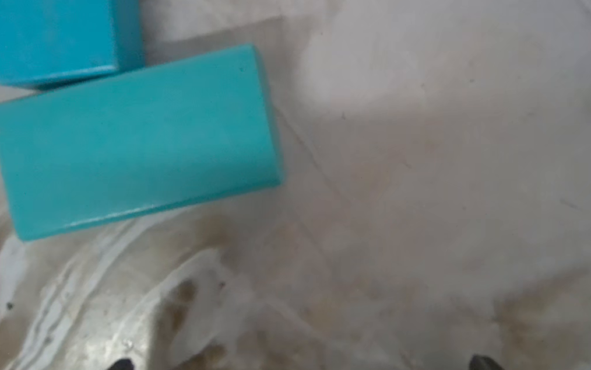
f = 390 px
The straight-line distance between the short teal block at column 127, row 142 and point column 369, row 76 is 5.7 centimeters.
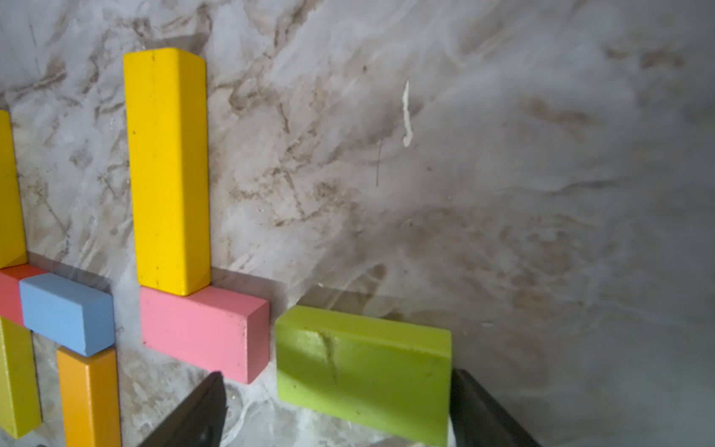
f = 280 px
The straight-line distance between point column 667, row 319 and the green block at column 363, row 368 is 8.3 centimeters.
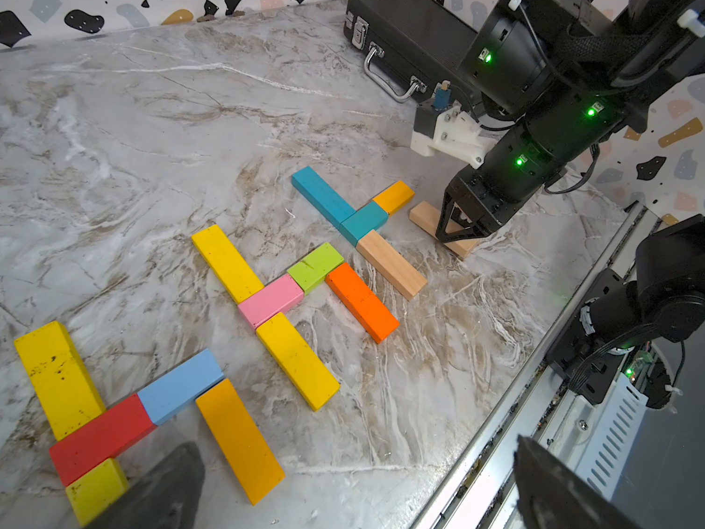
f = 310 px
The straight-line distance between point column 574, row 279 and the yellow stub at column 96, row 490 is 55.9 centimeters.
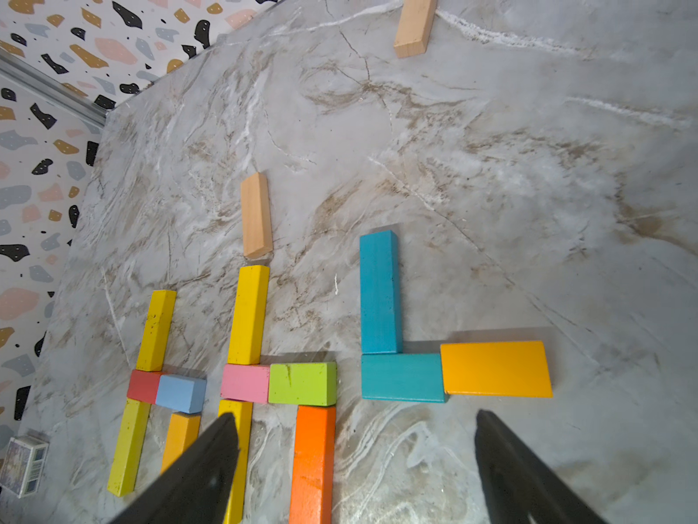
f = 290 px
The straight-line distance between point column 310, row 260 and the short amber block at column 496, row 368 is 17.8 centimeters.
